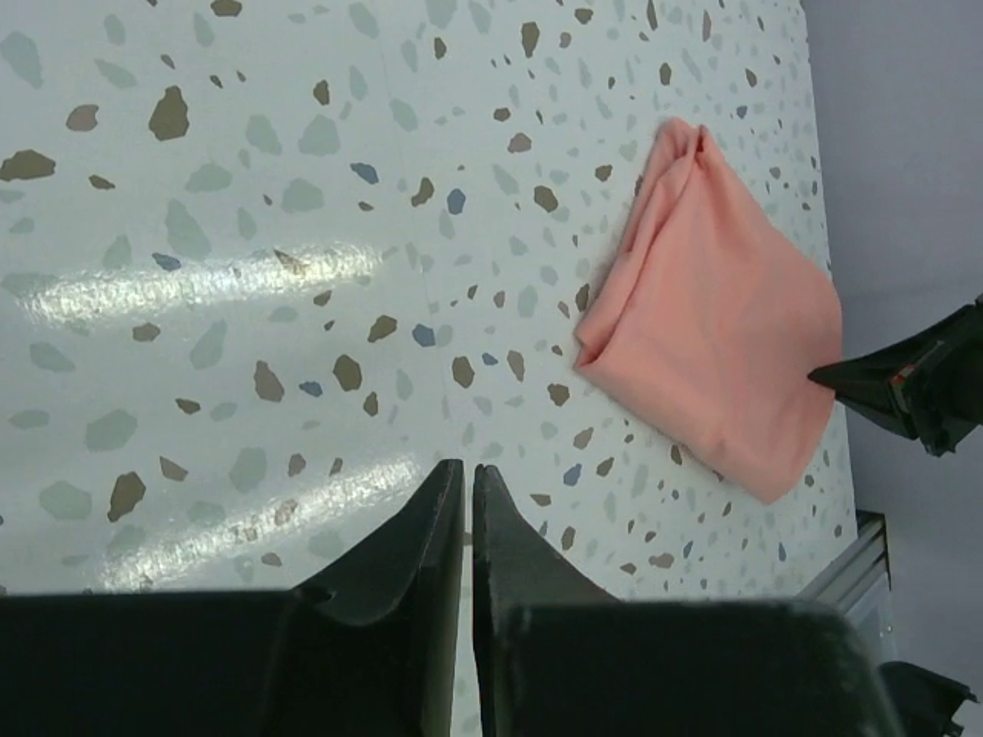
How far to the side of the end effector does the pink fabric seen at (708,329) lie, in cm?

17.1 centimetres right.

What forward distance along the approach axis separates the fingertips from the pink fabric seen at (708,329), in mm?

253 millimetres.

